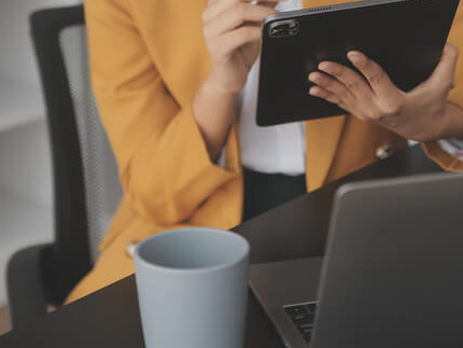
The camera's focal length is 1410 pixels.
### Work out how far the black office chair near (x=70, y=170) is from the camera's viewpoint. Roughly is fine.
Roughly 2.0 metres.

